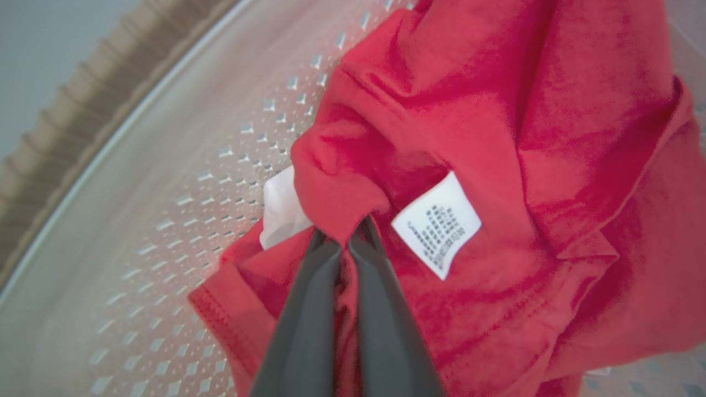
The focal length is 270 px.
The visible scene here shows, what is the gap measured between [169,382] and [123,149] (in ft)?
0.438

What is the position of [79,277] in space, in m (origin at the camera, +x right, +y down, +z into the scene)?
(-0.099, 0.032, 0.092)

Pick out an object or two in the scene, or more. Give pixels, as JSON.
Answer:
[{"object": "red clothing", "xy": [496, 137]}, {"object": "white label", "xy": [437, 224]}]

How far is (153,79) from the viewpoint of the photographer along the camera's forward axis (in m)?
0.070

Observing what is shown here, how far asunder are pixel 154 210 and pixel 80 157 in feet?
0.132

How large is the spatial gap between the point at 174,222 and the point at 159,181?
0.030 meters

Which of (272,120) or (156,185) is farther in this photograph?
(272,120)

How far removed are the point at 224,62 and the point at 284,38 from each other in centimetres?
2.4

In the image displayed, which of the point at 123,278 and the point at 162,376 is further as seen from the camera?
the point at 162,376

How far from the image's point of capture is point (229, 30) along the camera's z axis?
76mm

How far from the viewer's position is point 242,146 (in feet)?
0.404

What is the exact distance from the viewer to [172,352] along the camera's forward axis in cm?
14.8

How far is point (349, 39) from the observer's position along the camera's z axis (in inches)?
4.74

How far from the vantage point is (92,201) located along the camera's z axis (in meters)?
0.080

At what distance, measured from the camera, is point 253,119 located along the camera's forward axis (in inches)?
4.55

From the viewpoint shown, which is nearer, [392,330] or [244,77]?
[392,330]

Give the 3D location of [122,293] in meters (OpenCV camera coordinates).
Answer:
(-0.104, 0.047, 0.117)

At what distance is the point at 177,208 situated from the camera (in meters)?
0.115
